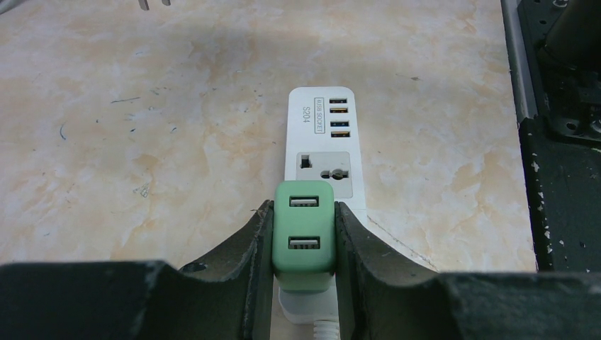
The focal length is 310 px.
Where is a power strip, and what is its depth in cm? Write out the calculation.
Position in the image: (322, 132)
Endpoints: (286, 158), (360, 153)
Span in the image = √((360 - 286)² + (158 - 153)²) = 74 px
Physical span ≈ 4.8 cm
Depth = focal length × physical span / span in the image = 310 × 4.8 / 74 = 20.1 cm
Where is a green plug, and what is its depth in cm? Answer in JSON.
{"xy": [303, 251], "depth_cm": 11.7}
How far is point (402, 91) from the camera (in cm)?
27.2
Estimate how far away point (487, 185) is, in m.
0.22
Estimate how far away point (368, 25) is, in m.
0.33
